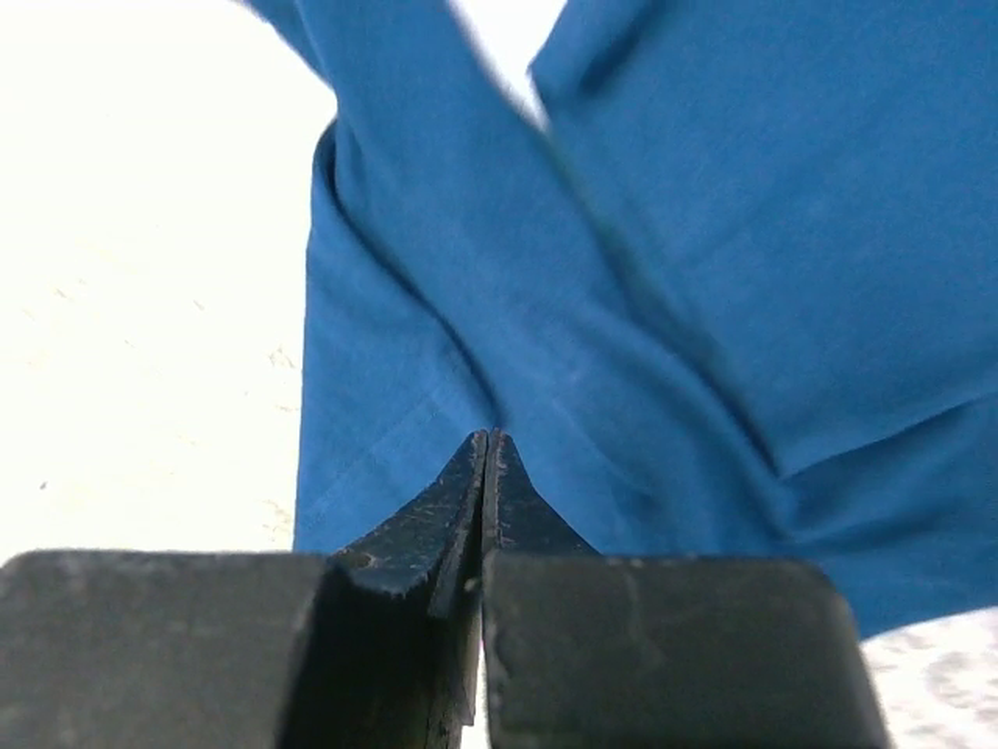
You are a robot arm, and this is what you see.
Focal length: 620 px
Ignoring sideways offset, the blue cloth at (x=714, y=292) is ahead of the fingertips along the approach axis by 0.04 m.
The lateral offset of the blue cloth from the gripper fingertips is 0.06 m to the right.
